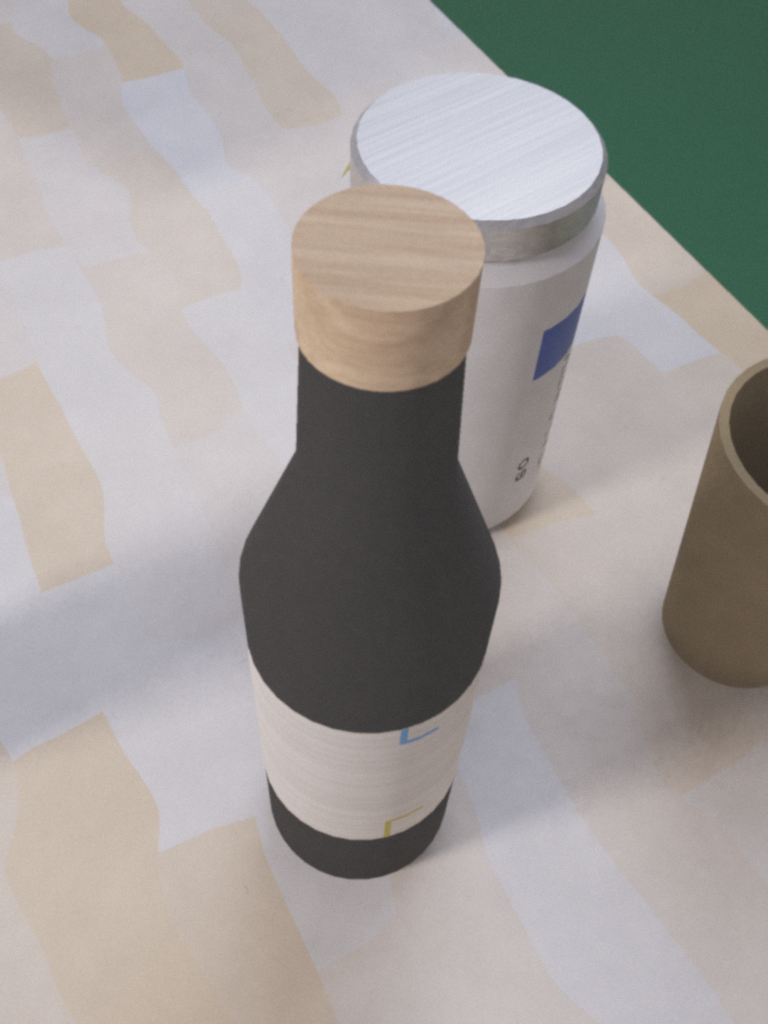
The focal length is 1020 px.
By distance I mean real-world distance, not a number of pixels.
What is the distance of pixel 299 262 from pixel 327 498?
50 mm

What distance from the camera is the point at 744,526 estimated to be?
300 millimetres

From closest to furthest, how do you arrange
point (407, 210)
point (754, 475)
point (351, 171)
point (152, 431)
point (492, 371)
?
point (407, 210) < point (351, 171) < point (492, 371) < point (754, 475) < point (152, 431)

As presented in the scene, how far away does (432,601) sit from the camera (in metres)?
0.206

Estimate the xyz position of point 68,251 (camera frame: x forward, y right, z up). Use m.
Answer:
(0.497, -0.154, 0.127)

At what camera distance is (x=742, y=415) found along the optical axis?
1.079ft

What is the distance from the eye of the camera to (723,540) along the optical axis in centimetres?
31.3

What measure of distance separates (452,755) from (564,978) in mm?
93

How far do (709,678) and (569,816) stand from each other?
3.04 inches

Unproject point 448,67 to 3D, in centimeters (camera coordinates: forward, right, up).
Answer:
(60.5, 3.8, 26.4)

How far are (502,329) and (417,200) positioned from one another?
0.493ft

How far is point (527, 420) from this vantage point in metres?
0.356

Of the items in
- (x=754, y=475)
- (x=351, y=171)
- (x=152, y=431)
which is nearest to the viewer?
(x=351, y=171)

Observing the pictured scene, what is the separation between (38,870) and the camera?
0.324 meters

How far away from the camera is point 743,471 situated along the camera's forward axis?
292 millimetres

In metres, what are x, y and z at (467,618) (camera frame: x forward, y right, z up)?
(0.216, 0.018, -0.023)

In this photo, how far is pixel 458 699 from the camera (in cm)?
23.9

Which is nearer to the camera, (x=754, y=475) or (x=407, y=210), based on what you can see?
(x=407, y=210)

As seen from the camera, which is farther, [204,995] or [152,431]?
[152,431]

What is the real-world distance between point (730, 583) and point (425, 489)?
172 millimetres

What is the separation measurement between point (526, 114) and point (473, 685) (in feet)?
0.587

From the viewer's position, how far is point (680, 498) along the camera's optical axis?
422mm

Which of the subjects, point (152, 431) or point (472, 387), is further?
point (152, 431)
